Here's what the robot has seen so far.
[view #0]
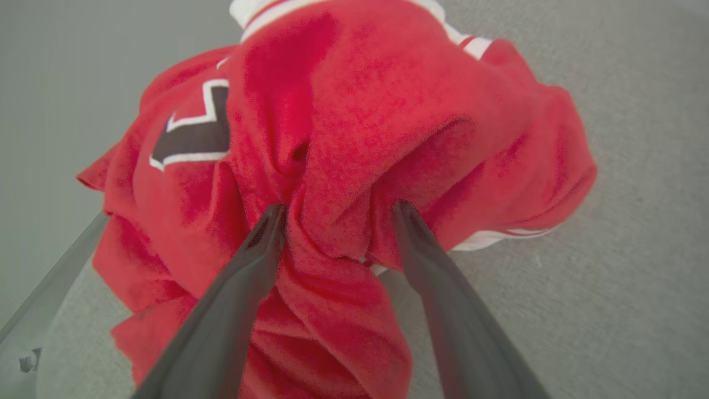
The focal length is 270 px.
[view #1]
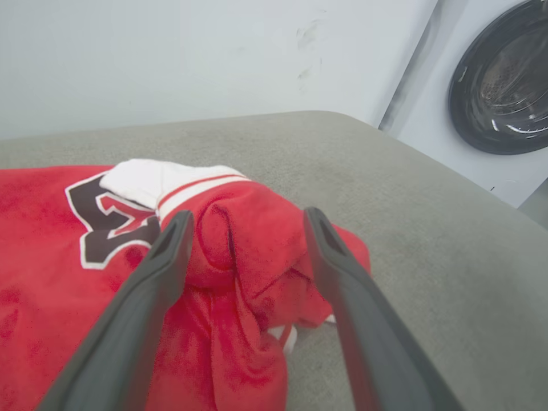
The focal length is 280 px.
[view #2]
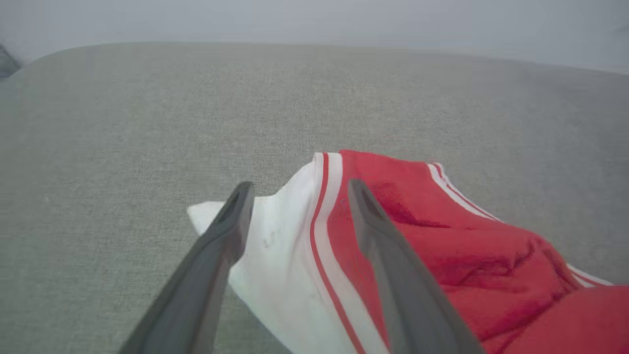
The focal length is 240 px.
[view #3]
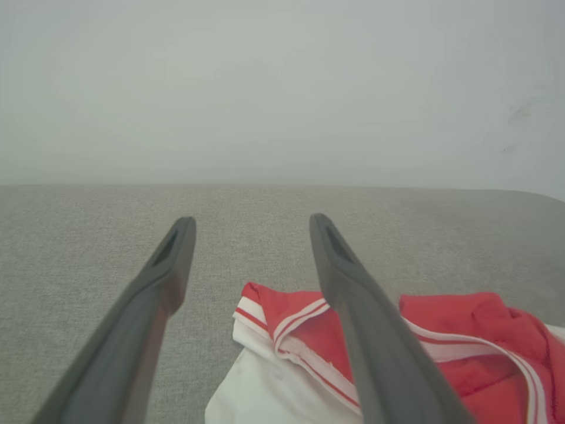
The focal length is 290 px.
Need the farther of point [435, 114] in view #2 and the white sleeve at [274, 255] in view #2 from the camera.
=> point [435, 114] in view #2
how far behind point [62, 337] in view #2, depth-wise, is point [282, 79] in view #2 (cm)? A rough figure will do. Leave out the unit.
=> 14
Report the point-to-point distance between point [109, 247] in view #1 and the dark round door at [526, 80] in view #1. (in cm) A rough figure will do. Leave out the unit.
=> 101
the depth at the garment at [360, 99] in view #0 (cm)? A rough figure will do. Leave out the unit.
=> 8
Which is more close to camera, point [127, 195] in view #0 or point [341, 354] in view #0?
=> point [341, 354] in view #0
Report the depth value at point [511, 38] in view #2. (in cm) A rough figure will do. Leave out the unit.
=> 51
